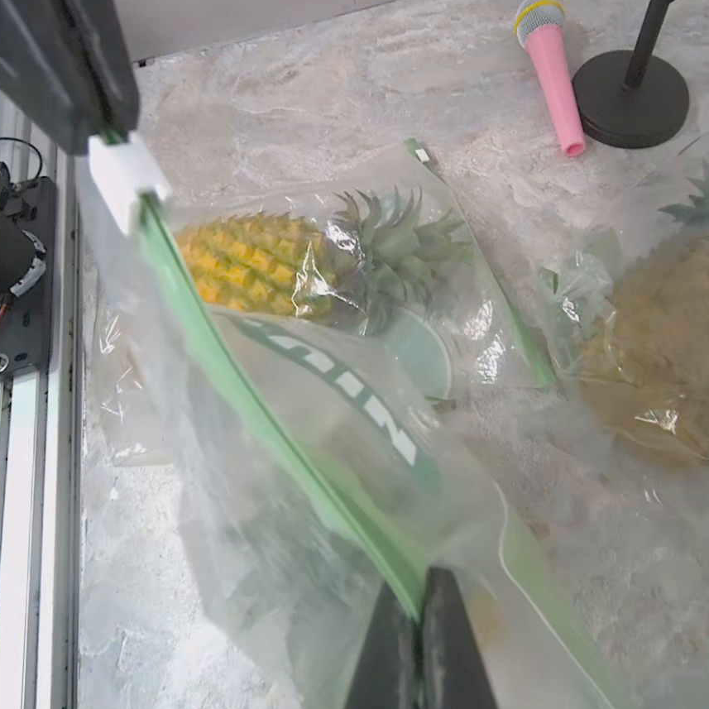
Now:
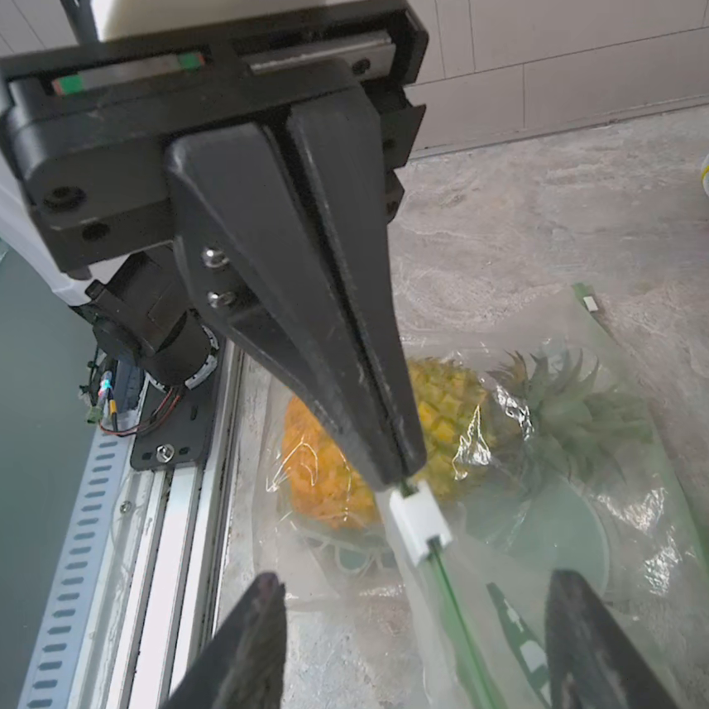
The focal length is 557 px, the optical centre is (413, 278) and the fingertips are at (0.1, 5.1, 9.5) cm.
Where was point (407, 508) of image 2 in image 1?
[114, 158]
